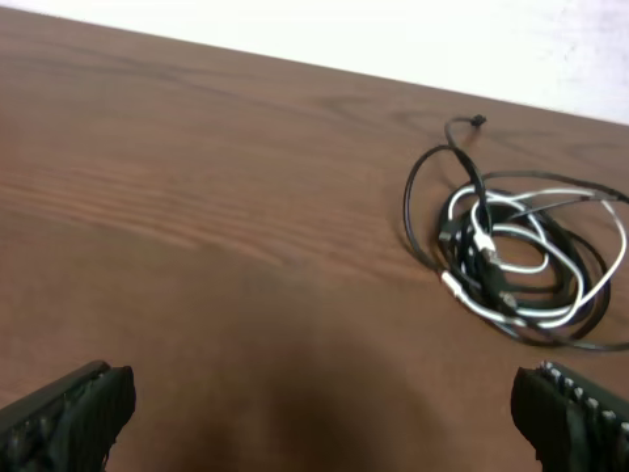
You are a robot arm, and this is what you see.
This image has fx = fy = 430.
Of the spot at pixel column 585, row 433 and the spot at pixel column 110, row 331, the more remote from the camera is the spot at pixel column 110, row 331.
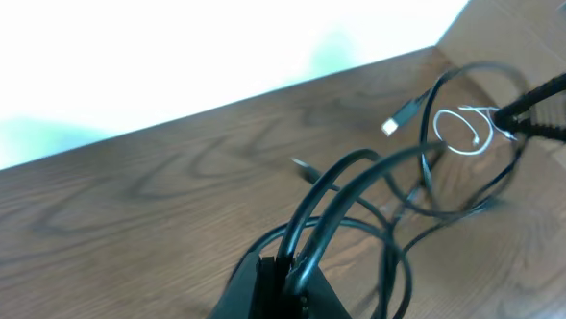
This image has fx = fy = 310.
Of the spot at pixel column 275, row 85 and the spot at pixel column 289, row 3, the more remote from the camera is the spot at pixel column 275, row 85.
